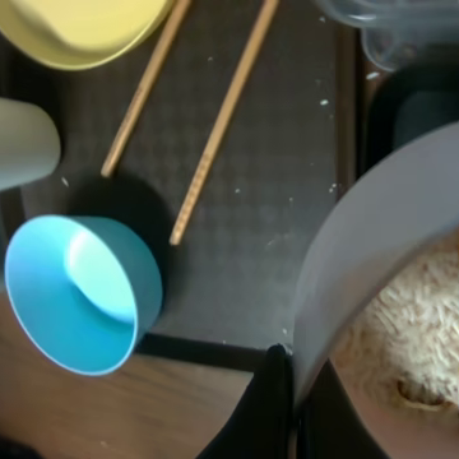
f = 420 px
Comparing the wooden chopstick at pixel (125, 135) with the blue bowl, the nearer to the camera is the wooden chopstick.
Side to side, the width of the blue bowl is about 0.12 meters.
